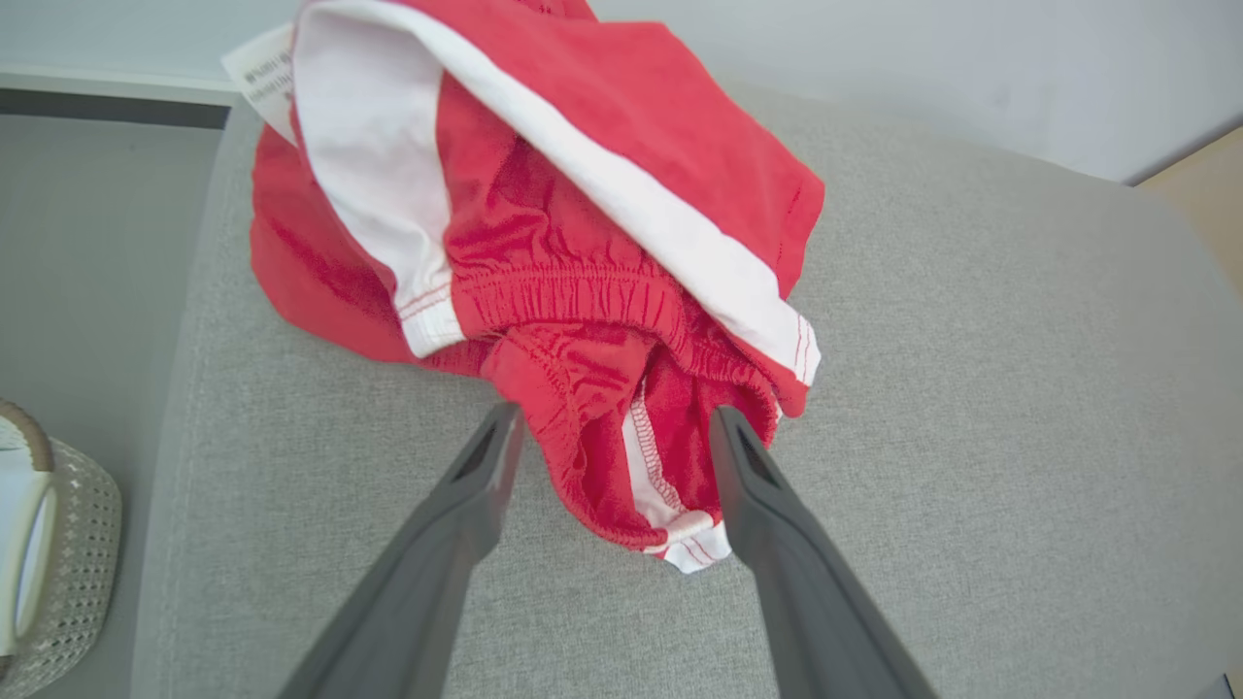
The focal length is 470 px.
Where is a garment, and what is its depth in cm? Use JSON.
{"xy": [537, 215], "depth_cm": 11.5}
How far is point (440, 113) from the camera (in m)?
0.108
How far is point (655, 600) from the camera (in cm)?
18.0
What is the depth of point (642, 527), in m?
0.133
